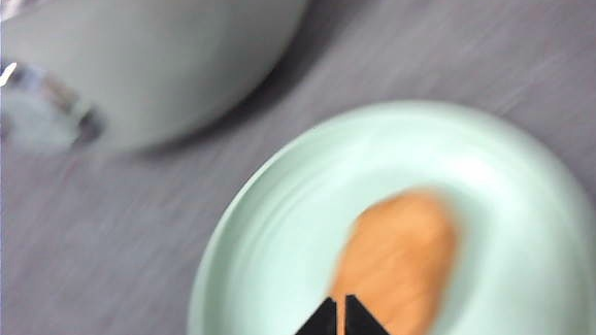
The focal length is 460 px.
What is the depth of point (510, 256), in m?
0.24
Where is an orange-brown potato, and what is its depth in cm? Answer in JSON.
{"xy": [397, 258], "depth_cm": 20.0}
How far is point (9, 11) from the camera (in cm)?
18.5
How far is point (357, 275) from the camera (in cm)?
20.3
